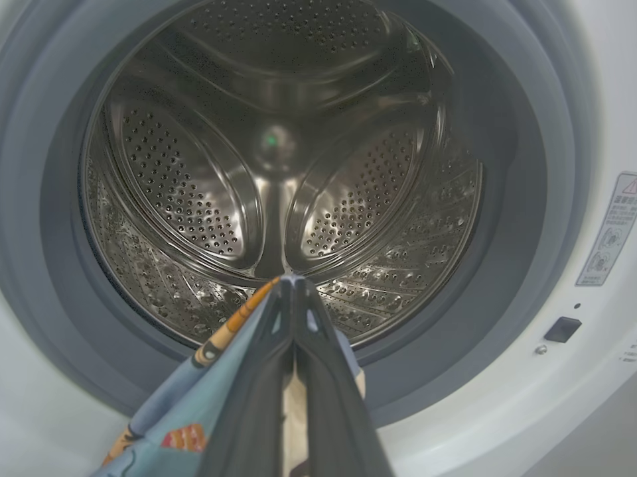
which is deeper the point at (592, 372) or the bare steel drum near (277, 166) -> The bare steel drum near (277, 166).
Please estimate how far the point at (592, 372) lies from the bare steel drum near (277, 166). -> About 444 mm.
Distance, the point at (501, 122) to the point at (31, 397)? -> About 338 mm.
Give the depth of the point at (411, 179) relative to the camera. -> About 564 mm.
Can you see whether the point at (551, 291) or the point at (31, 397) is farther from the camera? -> The point at (551, 291).
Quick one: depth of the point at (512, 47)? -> About 153 mm.
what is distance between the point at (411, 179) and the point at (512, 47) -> About 416 mm.
